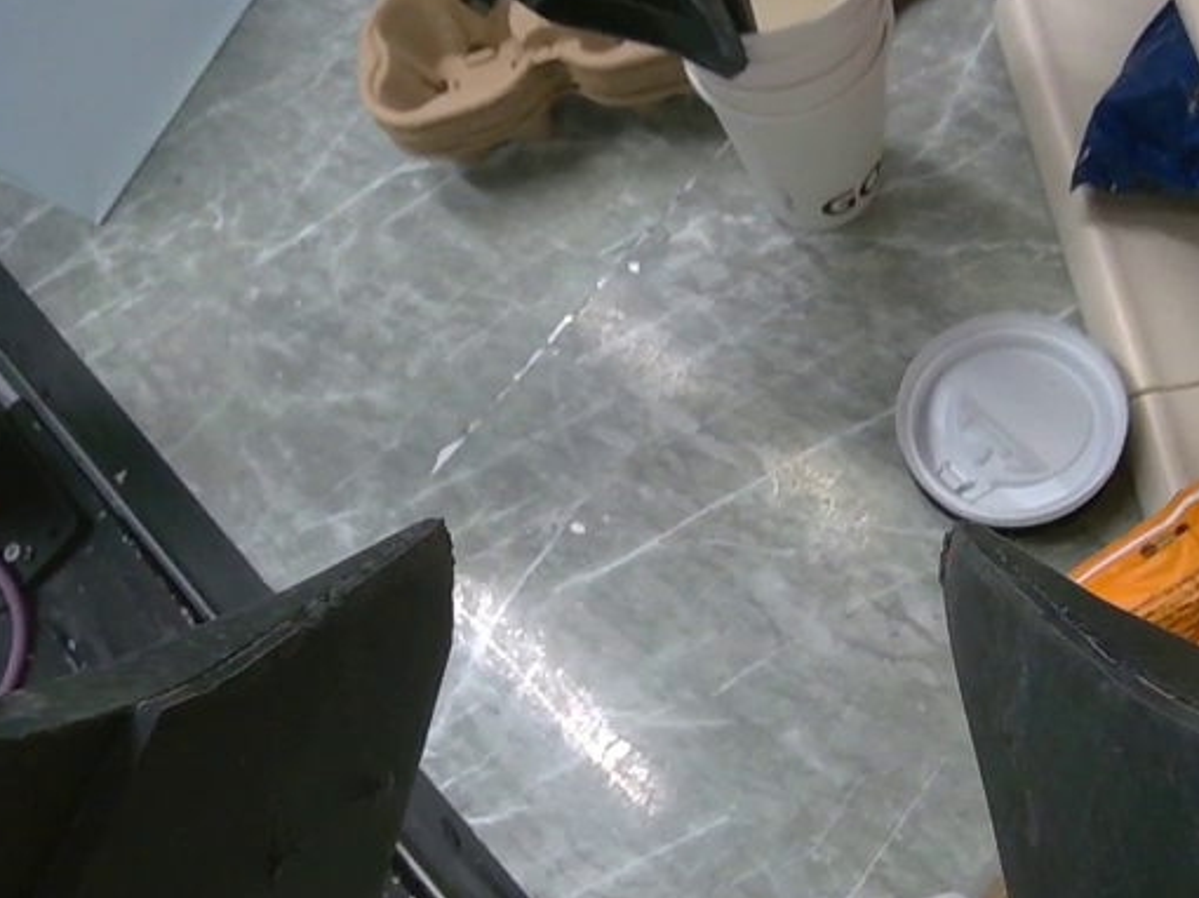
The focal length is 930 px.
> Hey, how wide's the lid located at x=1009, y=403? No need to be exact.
About 9 centimeters.
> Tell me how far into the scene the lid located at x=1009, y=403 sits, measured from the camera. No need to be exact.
About 39 centimeters.
